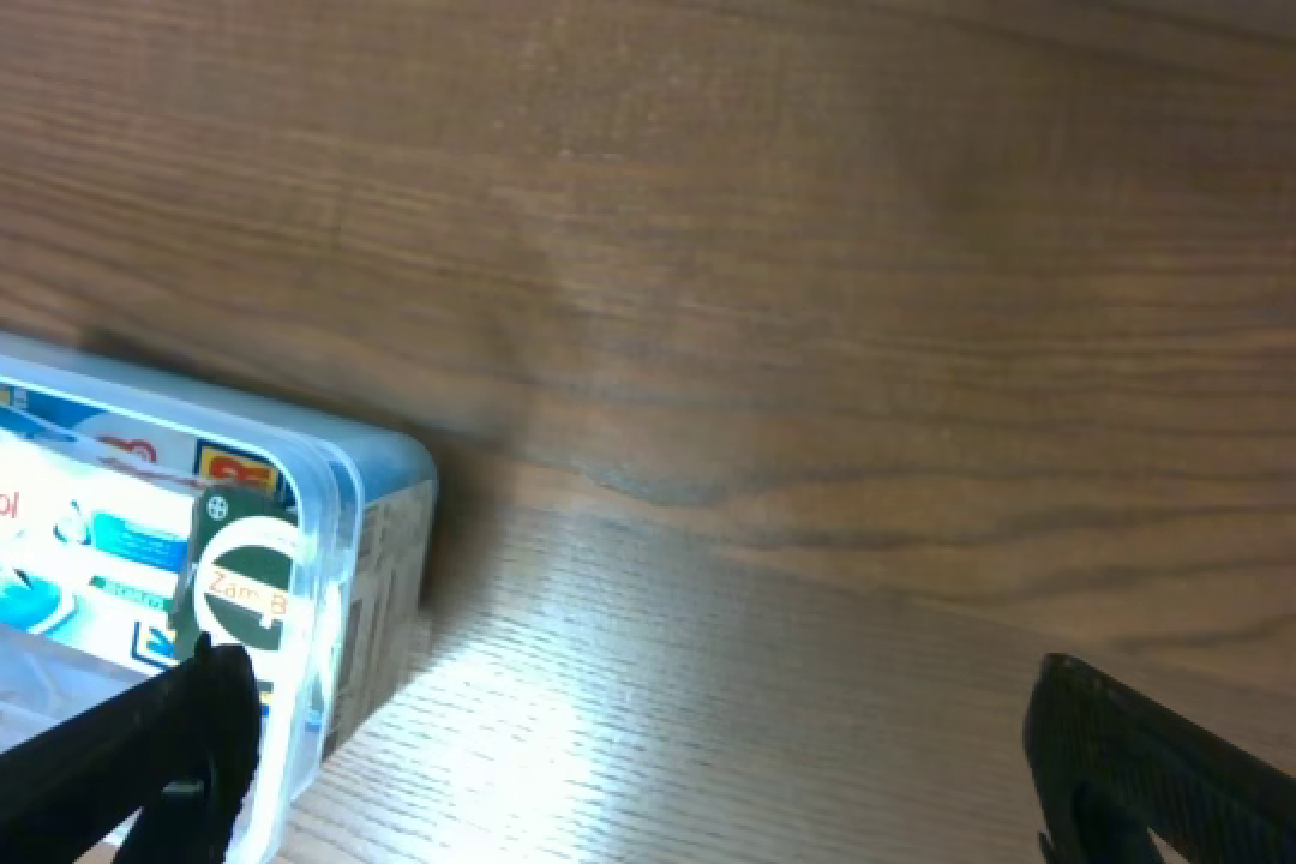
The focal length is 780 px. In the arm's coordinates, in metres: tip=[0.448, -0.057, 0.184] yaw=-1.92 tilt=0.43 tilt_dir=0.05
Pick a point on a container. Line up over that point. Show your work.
Container: at (20, 634)
Where the gripper would land: (734, 504)
Gap right in the image ~ -0.320 m
Gap up in the image ~ -0.070 m
Image right, in the arm's axes = (cos(yaw), sin(yaw)) = (cos(-1.92), sin(-1.92)) = (-0.342, -0.940)
Image up, in the arm's axes = (-sin(yaw), cos(yaw)) = (0.940, -0.342)
Move = gap right * image right + gap up * image up = -0.320 * (-0.342, -0.940) + (-0.070) * (0.940, -0.342) = (0.044, 0.325) m
Target = tip + move = (0.448, -0.057) + (0.044, 0.325) = (0.492, 0.268) m
Distance to move = sqrt(0.044**2 + 0.325**2) = 0.328 m
Lined up to begin with (within 0.02 m)? 0.328 >= 0.02, so no
